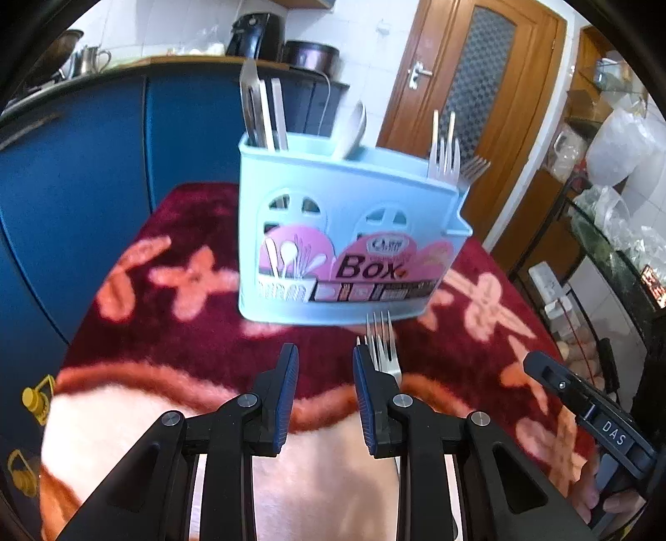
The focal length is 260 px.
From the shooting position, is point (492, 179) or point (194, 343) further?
point (492, 179)

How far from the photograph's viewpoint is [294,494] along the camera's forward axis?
114 millimetres

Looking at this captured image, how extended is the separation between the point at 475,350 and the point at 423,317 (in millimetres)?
69

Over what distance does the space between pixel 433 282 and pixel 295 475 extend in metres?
0.197

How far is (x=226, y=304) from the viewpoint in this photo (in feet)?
0.715

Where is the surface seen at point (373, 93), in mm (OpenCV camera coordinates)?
(265, -1116, 1175)

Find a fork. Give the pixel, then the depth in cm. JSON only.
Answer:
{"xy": [392, 365], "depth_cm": 19.7}

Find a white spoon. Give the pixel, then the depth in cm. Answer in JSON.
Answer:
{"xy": [354, 129], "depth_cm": 15.3}

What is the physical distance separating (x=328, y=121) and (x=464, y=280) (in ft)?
4.390

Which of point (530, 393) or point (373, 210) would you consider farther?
point (530, 393)

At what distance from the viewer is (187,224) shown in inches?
11.40

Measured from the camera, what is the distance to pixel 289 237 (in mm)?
161

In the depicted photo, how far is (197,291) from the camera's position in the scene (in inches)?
8.64

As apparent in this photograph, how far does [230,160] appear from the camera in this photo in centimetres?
74.7

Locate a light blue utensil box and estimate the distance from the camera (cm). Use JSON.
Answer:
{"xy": [346, 237], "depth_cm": 16.6}

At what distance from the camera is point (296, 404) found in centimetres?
16.1

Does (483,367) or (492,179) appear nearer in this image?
(483,367)

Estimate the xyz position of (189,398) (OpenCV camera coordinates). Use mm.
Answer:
(-92, 76, 141)

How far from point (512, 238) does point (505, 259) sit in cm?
13.0

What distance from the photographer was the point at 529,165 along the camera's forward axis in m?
1.024
